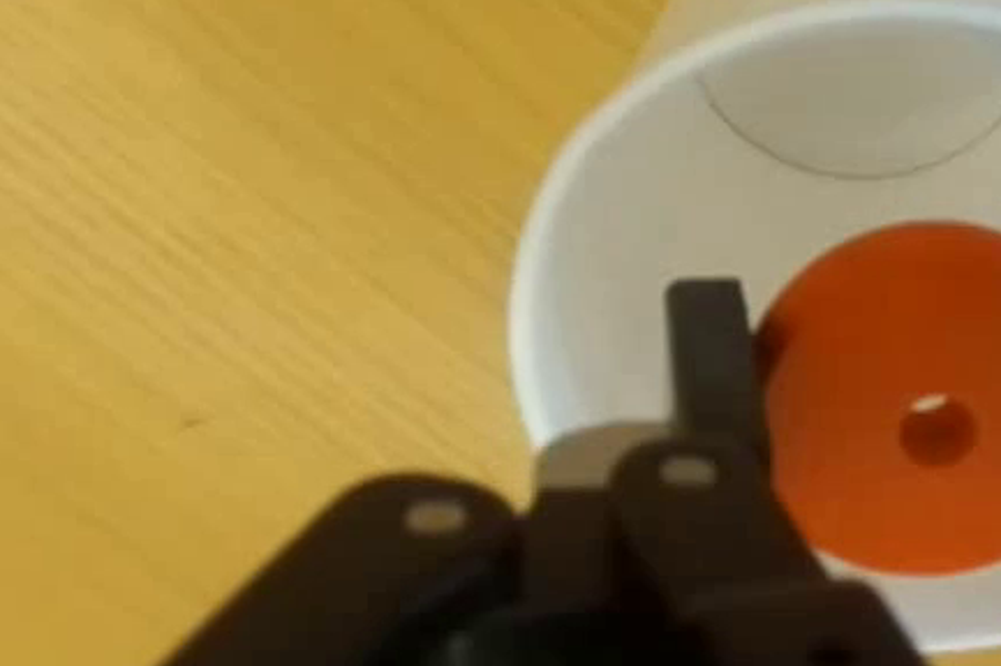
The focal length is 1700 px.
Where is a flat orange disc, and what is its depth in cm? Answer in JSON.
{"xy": [939, 350], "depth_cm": 16.5}
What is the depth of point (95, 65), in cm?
31.1
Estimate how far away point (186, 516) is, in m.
0.359
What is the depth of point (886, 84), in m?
0.288
